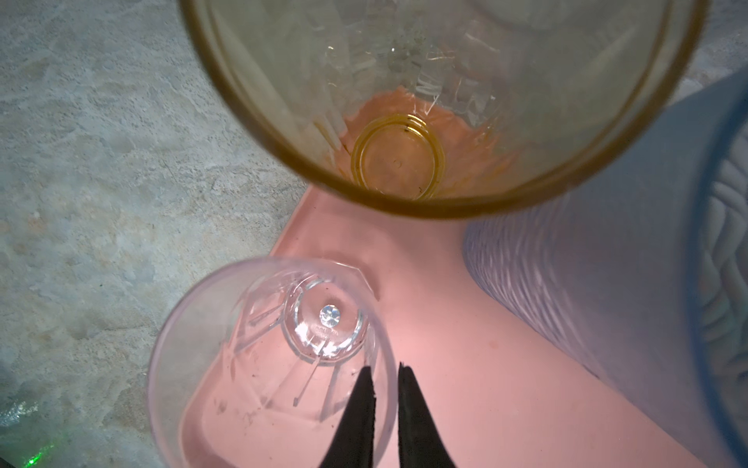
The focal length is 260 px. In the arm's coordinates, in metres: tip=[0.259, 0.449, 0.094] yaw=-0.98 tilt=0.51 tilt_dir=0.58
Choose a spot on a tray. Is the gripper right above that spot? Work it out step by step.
Tray: at (445, 316)
Where the gripper would land: (380, 319)
Gap right in the image ~ 0.044 m
Gap up in the image ~ 0.001 m
Image right, in the arm's axes = (cos(yaw), sin(yaw)) = (cos(-0.98), sin(-0.98)) = (0.557, -0.830)
Image up, in the arm's axes = (-sin(yaw), cos(yaw)) = (0.830, 0.557)
Move = gap right * image right + gap up * image up = 0.044 * (0.557, -0.830) + 0.001 * (0.830, 0.557) = (0.025, -0.036) m
Target = tip + move = (0.259, 0.449) + (0.025, -0.036) = (0.284, 0.413) m
Distance to move = sqrt(0.025**2 + (-0.036)**2) = 0.044 m
Lined up (within 0.02 m)? 0.044 >= 0.02, so no
